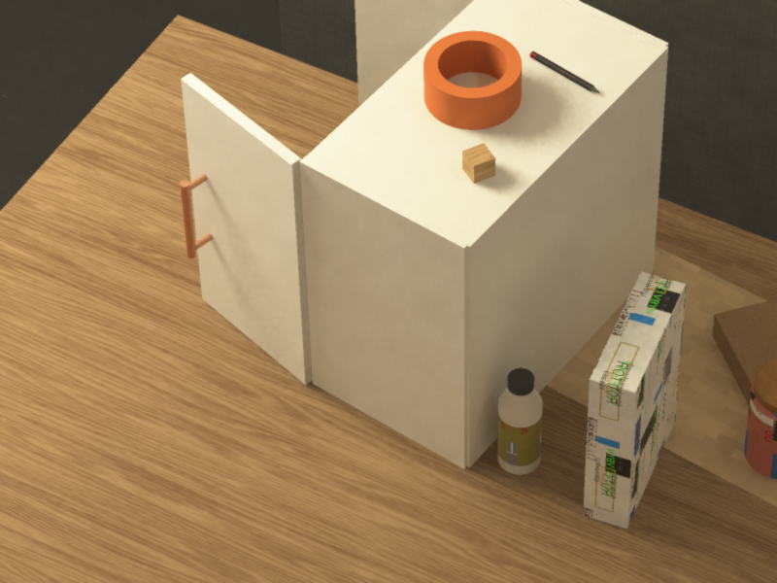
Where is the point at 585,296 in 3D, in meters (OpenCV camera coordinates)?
(0.227, 0.006, 3.449)

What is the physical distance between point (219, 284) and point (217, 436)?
0.194m

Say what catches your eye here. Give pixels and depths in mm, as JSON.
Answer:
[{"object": "pen", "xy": [563, 72], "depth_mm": 3289}]

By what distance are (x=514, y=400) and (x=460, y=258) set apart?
0.237 m

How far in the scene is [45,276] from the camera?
3.606 m

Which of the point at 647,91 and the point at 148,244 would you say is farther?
the point at 148,244

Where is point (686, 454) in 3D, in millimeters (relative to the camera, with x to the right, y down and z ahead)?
(339, 185, 3398)

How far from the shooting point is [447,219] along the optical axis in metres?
3.150

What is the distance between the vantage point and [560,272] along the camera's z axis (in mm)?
3357

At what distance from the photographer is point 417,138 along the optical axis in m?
3.233

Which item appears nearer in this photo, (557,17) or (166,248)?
(557,17)

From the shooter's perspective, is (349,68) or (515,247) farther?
(349,68)

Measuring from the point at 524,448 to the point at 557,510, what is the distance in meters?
0.079

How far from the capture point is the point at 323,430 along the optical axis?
3433 mm

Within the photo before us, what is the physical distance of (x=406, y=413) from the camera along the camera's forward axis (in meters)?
3.393

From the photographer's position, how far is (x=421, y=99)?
128.90 inches

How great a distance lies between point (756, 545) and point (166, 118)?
97.8cm

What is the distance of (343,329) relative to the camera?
3.367 meters
